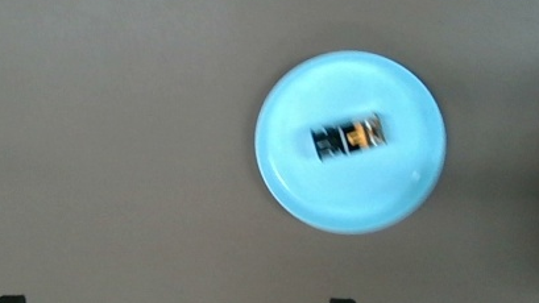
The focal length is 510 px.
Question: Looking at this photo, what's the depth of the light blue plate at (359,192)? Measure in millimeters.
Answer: 533 mm.

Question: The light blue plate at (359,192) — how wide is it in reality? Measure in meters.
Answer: It measures about 0.19 m.

